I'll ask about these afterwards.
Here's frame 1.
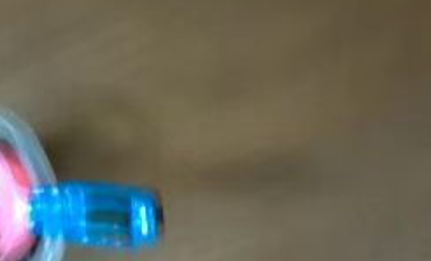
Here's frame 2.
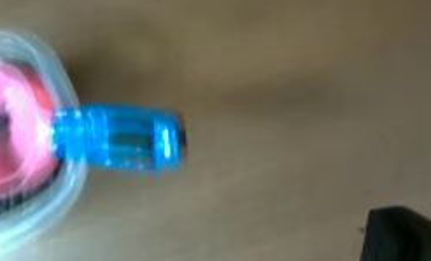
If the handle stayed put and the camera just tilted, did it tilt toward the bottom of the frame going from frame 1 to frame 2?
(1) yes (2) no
(1) yes
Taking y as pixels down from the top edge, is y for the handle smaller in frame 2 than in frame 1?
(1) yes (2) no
(1) yes
